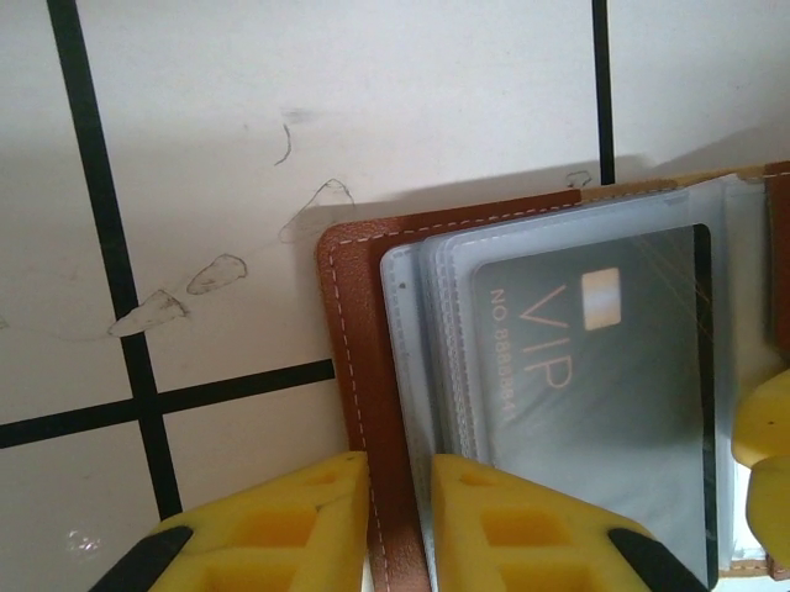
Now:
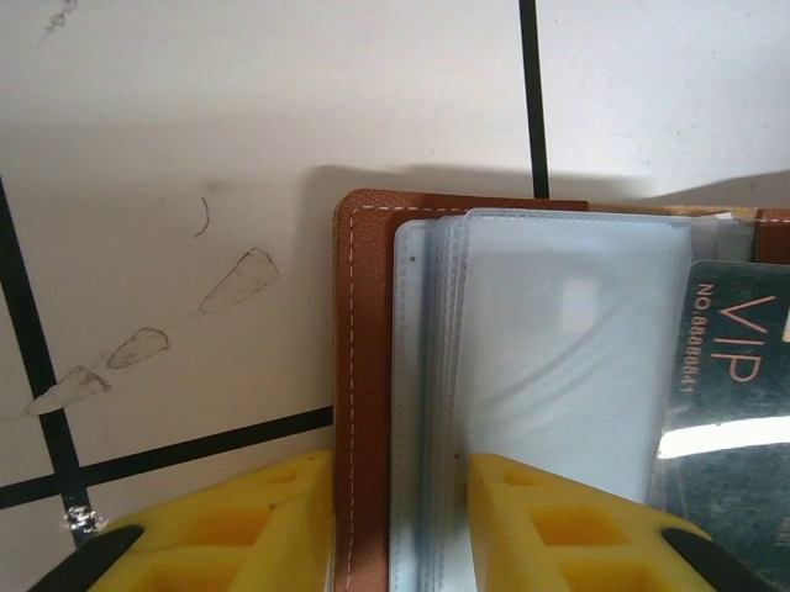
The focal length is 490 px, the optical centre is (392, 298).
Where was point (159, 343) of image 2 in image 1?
[238, 270]
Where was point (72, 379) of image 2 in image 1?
[153, 302]
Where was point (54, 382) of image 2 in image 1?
[137, 305]
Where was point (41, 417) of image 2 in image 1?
[122, 339]
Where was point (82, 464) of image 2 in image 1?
[159, 390]
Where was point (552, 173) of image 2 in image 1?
[616, 120]
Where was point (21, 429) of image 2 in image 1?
[103, 351]
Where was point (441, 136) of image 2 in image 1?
[512, 77]
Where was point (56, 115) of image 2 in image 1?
[149, 35]
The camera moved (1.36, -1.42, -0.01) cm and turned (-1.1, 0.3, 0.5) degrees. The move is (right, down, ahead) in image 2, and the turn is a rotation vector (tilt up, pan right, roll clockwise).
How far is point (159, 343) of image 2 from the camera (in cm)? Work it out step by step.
In image 1: (238, 270)
Lens distortion: small
With the camera's turn undone = (238, 270) rotated by (1.1, -0.3, -0.5) degrees = (235, 262)
Disparity in y = 262 - 343 = -81 px
Pixels from centre = 262 - 298 = -36 px
Depth = (focal length · move down - pixels from centre · move ahead) / disparity = (490 · (-1.42) - (-36) · (-0.01)) / (-81) = (-695.8 - 0.36) / (-81) = -696.16 / (-81) = 8.6 cm
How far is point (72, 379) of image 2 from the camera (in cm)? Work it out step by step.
In image 1: (153, 302)
Lens distortion: small
With the camera's turn undone = (153, 302) rotated by (1.1, -0.3, -0.5) degrees = (150, 295)
Disparity in y = 295 - 379 = -84 px
Pixels from centre = 295 - 298 = -3 px
Depth = (focal length · move down - pixels from centre · move ahead) / disparity = (490 · (-1.42) - (-3) · (-0.01)) / (-84) = (-695.8 - 0.03) / (-84) = -695.83 / (-84) = 8.3 cm
